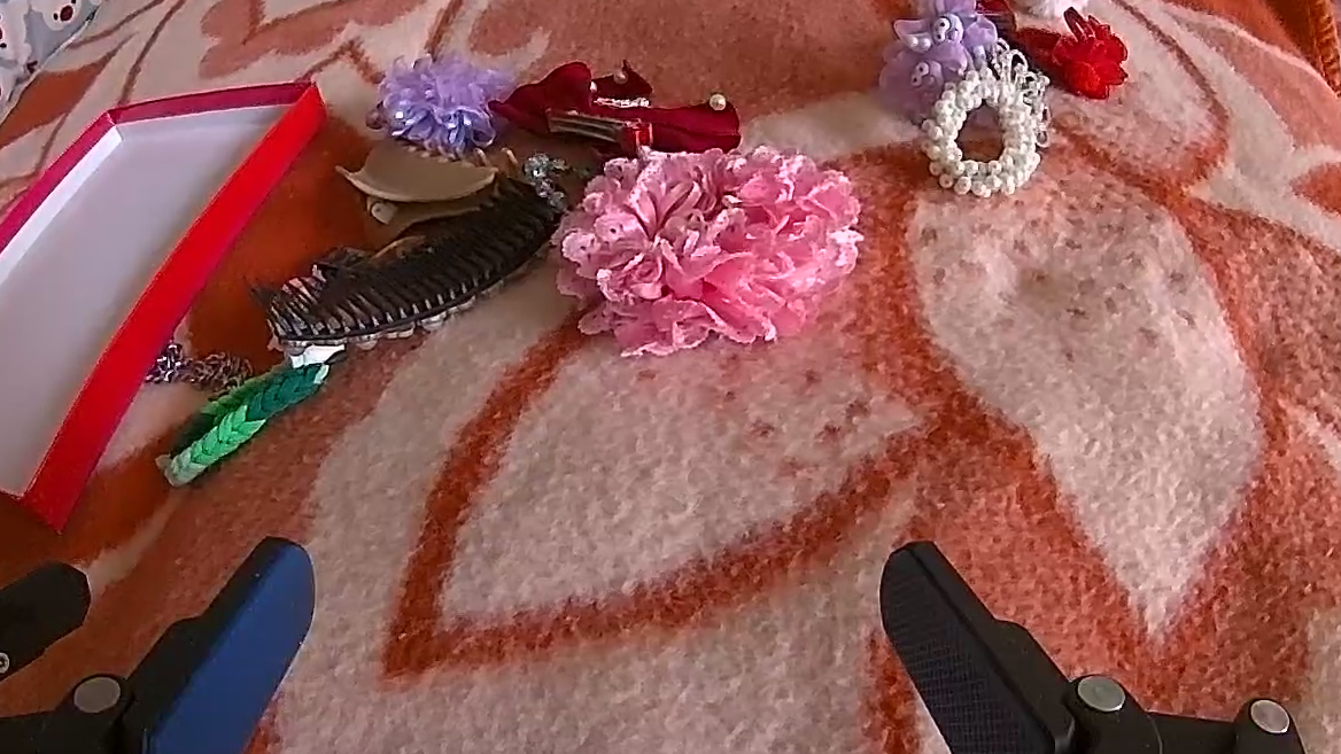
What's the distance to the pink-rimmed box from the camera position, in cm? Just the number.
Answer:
30.0
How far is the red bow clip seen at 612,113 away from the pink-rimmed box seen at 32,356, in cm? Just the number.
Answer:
33.2
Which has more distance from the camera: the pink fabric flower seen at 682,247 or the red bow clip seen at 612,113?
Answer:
red bow clip
